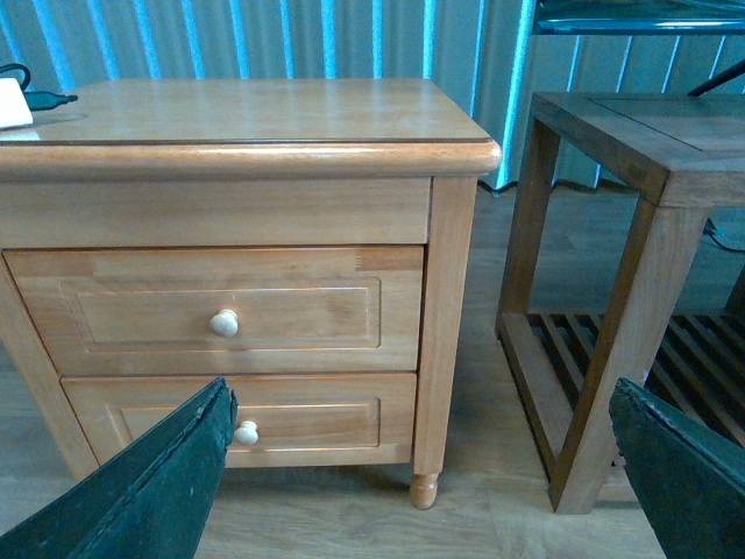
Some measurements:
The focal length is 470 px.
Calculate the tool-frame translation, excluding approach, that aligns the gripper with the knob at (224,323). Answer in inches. 5.7 in to the left, then 6.8 in down
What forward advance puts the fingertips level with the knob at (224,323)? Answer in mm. roughly 271 mm
